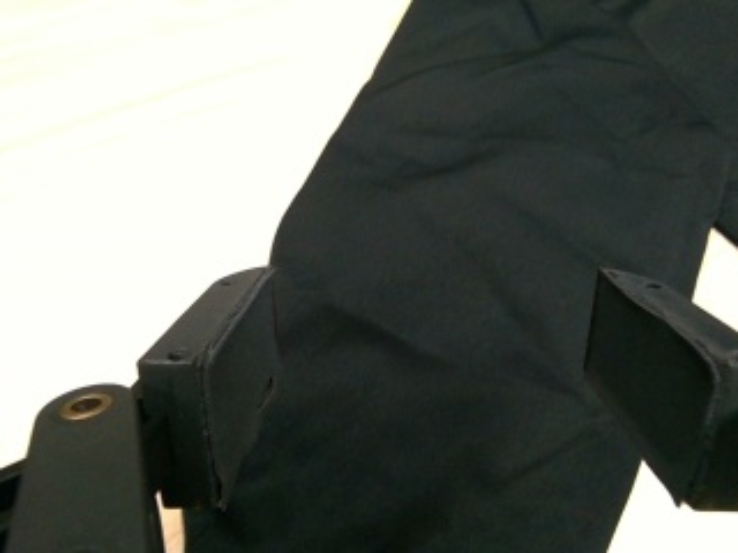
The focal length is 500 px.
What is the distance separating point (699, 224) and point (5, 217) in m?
0.226

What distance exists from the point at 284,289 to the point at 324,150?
5.5 centimetres

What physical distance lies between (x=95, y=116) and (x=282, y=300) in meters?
0.103

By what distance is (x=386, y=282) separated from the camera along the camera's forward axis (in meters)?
0.150

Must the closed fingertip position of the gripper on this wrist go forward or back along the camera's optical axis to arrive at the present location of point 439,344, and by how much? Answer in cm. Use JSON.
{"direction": "forward", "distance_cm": 2.9}

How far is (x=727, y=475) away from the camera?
67 mm

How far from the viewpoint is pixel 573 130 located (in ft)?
0.591

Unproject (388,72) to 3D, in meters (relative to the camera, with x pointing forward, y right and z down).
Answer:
(0.195, 0.008, -0.080)

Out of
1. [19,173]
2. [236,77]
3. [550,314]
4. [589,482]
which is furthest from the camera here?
[236,77]

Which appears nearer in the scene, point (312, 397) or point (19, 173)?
point (312, 397)

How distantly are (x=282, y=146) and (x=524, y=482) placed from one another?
0.131 meters

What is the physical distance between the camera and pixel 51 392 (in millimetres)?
135

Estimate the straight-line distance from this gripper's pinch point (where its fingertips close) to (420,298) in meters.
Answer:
0.035

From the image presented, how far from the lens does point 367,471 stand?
127 mm

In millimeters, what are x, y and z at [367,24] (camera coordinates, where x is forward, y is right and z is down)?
(210, 0, -106)

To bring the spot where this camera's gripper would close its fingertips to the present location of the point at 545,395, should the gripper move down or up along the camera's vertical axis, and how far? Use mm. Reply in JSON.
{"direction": "down", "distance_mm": 25}

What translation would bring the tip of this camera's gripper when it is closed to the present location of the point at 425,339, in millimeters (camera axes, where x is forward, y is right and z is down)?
(30, 1, 11)

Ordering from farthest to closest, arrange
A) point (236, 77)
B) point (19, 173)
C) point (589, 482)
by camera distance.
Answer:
point (236, 77) → point (19, 173) → point (589, 482)

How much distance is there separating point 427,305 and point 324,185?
0.054m

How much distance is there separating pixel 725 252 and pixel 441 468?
12.0cm

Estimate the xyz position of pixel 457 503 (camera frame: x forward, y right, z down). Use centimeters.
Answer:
(12.4, 2.2, 5.7)

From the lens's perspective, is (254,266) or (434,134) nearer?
(254,266)

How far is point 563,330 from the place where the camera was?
144 millimetres

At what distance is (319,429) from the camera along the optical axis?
0.131m

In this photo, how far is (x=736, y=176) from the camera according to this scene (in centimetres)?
17.4

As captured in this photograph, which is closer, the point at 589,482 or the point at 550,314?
the point at 589,482

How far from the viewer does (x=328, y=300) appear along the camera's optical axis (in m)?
0.147
